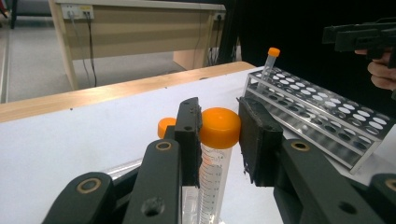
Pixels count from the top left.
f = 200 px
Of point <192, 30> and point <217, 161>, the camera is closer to point <217, 161>.
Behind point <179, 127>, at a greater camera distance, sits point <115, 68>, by 2.06 m.
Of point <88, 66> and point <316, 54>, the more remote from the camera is point <88, 66>.
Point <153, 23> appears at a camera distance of 1.53 m.
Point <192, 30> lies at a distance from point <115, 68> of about 0.96 m.
